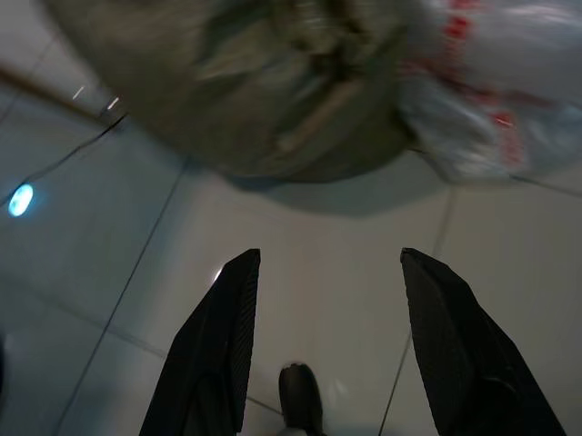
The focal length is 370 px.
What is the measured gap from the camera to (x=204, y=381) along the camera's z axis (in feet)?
0.22

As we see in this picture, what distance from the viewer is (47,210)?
0.89 metres

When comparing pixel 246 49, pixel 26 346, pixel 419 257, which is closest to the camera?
pixel 419 257

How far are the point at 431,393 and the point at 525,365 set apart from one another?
2.5cm

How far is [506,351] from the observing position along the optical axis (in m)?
0.07

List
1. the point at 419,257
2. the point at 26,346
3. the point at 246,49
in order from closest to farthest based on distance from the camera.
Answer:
the point at 419,257
the point at 246,49
the point at 26,346

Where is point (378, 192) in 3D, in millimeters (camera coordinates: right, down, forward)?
(182, -46, 769)

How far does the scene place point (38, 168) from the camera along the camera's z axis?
92.2 cm

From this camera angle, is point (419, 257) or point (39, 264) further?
point (39, 264)

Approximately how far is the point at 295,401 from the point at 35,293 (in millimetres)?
648

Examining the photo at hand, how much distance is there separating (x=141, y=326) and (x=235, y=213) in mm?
317

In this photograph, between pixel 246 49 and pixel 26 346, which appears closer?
pixel 246 49

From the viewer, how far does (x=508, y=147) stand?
0.72 meters

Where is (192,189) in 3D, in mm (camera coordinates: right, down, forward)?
(-228, -57, 849)

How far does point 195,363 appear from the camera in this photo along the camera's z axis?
0.07m

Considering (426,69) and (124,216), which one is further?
(124,216)

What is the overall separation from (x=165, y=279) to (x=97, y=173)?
1.052ft

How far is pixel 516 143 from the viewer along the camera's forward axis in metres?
0.72

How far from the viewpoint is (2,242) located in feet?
2.87

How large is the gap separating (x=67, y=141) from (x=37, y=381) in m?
0.57

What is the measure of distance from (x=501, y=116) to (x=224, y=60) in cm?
51.9

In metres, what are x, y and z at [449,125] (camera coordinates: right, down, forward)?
(0.288, -0.161, 0.667)

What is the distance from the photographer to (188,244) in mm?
818
